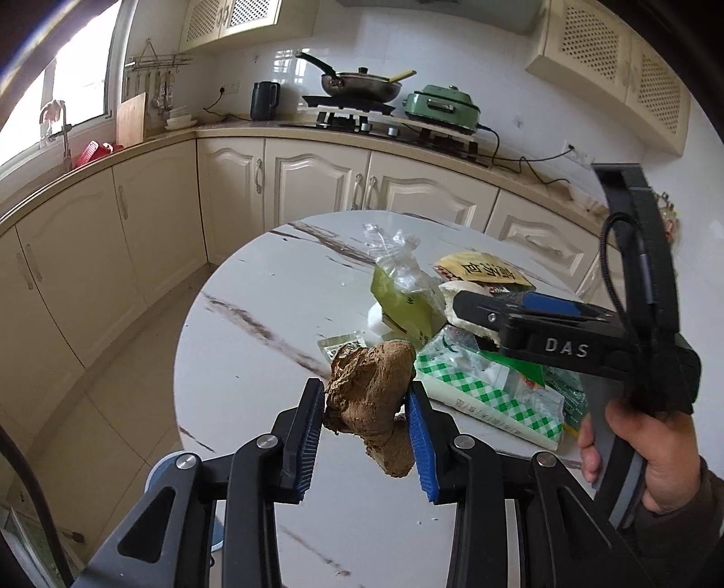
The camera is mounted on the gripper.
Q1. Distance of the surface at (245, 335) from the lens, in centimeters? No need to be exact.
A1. 23 cm

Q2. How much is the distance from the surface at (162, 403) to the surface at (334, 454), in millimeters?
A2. 987 mm

